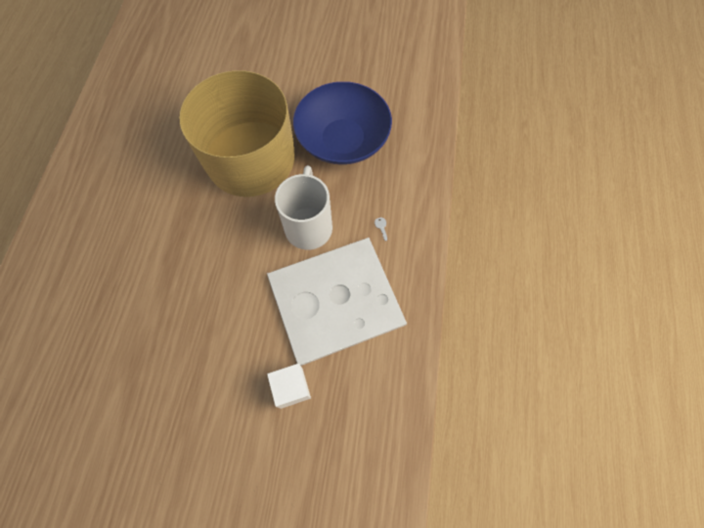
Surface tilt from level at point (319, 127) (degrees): 27
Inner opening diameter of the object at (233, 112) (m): 0.161
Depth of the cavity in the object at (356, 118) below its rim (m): 0.044
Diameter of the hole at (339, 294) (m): 0.033
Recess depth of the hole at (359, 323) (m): 0.003
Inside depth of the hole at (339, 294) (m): 0.007
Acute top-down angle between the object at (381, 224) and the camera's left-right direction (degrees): 75
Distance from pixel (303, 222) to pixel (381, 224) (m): 0.158
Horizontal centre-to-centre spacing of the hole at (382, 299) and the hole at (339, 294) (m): 0.066
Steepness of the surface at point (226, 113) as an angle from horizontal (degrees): 87
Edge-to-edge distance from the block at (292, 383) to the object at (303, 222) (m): 0.190
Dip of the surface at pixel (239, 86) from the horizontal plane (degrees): 89
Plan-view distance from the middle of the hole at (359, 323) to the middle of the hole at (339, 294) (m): 0.055
